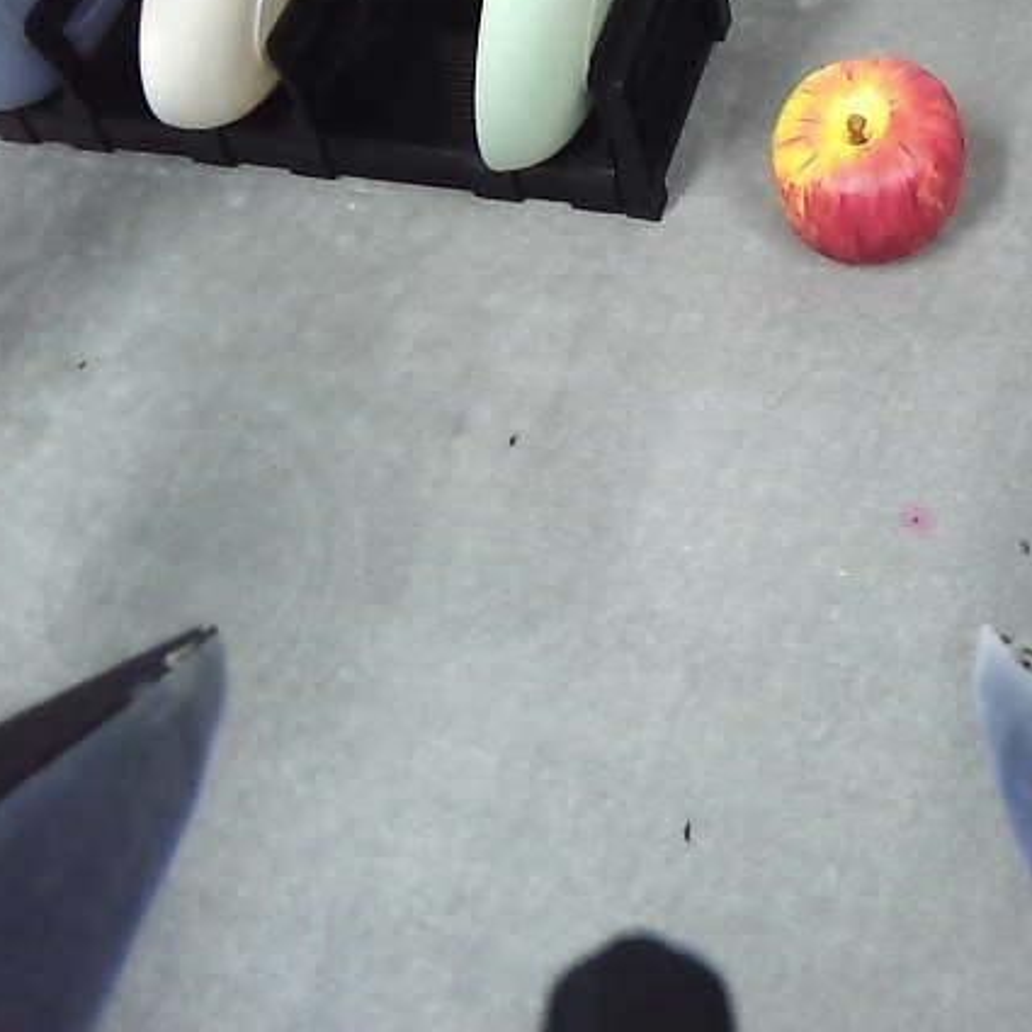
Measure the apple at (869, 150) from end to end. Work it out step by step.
Physical span ≈ 7.3 cm
Opposite edges: (869, 57), (869, 261)
Span in the image = 261 - 57 = 204 px
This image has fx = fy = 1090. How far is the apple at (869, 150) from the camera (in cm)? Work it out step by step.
Distance = focal length * physical span / span in the image = 1090 * 7.3 / 204 = 39.0 cm
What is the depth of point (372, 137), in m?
0.507
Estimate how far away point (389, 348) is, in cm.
46.8
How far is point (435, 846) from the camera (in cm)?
36.9
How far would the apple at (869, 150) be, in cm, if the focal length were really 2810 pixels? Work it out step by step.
Distance = focal length * physical span / span in the image = 2810 * 7.3 / 204 = 100.6 cm
